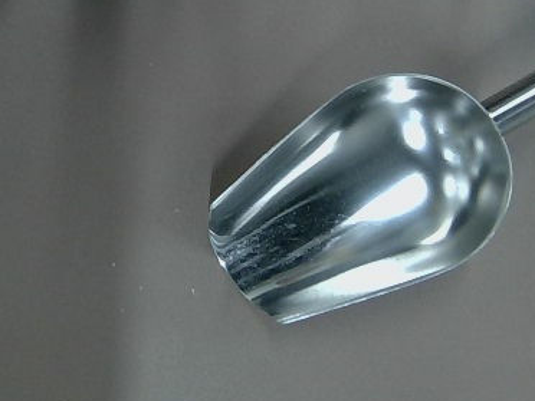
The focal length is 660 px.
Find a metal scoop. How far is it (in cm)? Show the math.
Location: (387, 187)
Endpoints: (424, 76), (480, 246)
Size in the image = √((480 - 424)² + (246 - 76)²) = 179 px
Real size ≈ 8.4 cm
Distance = focal length × real size / size in the image = 660 × 8.4 / 179 = 31.0 cm
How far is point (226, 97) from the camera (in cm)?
34.7
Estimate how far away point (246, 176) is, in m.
0.323
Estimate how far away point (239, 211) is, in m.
0.333
